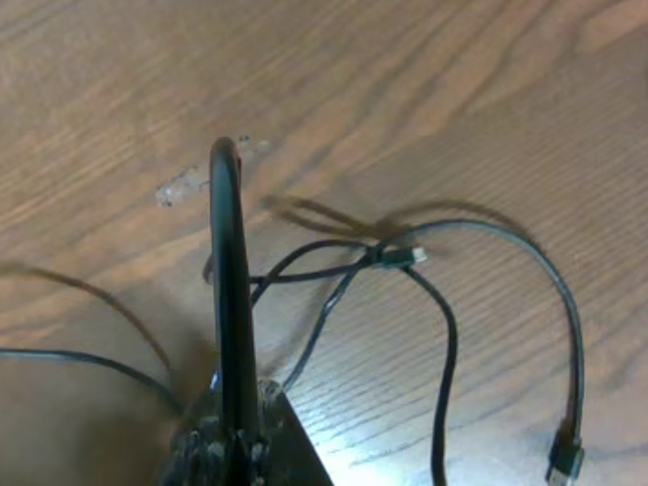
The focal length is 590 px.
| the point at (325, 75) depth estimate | 37.4 centimeters |
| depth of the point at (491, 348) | 37.6 centimeters |
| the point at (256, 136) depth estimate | 37.6 centimeters |
